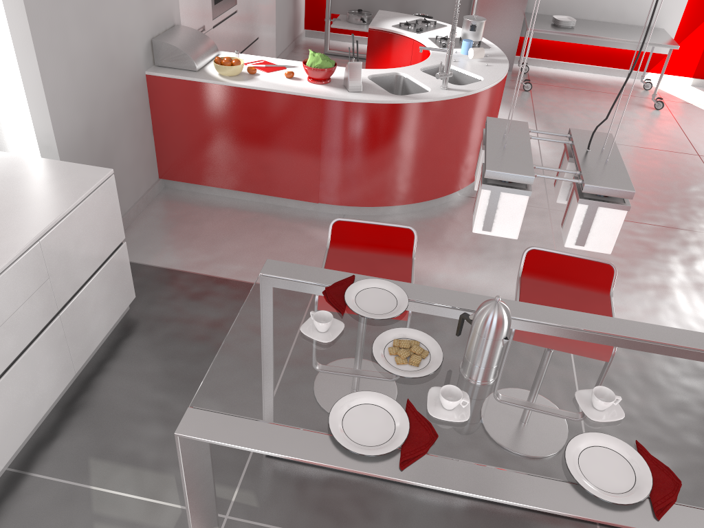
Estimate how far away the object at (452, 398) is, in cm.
166.8
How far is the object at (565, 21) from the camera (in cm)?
663.2
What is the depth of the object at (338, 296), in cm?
206.0
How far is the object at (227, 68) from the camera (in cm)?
406.2
